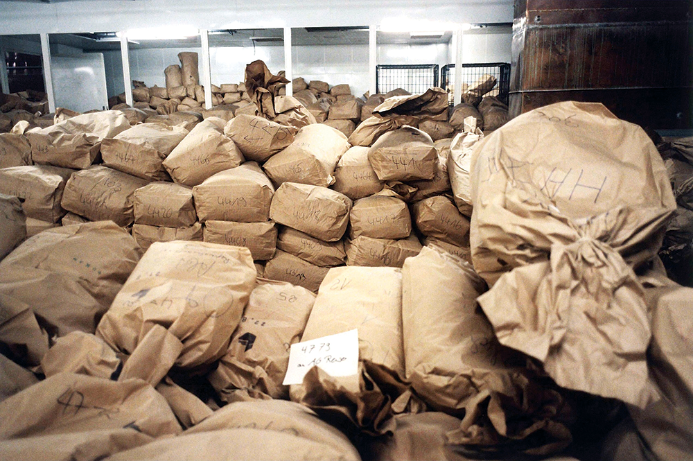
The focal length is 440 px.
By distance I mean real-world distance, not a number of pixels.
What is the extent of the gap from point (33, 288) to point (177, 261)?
0.36m

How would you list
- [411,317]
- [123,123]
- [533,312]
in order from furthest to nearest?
[123,123]
[411,317]
[533,312]

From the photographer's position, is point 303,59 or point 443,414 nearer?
point 443,414

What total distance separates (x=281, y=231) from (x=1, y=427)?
1396 millimetres

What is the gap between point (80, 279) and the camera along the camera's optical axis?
4.08 feet

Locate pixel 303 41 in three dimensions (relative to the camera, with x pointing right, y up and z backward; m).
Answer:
(-0.55, 2.41, -5.64)

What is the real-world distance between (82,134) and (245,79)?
2.70 feet

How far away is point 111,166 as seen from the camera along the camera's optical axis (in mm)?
2057

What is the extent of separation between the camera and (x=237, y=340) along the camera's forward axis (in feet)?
3.89

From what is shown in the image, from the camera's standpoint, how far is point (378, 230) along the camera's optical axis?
1987mm

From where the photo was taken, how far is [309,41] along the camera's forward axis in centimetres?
566

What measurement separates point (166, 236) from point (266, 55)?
4.59m

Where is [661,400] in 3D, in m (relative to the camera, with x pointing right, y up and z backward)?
(0.55, -0.30, -0.77)

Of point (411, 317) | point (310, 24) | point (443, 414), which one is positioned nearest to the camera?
point (443, 414)

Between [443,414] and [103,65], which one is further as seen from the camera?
[103,65]

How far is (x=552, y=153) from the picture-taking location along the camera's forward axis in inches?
37.2

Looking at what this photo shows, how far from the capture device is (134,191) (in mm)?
1989

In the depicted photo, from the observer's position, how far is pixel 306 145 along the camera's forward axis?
2.09 meters

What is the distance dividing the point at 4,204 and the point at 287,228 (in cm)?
105

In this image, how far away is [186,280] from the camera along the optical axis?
46.6 inches

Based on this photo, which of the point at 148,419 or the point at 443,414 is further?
the point at 443,414

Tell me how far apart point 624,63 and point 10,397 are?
115 inches

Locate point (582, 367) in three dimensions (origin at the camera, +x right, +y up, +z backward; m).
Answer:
(0.37, -0.22, -0.70)
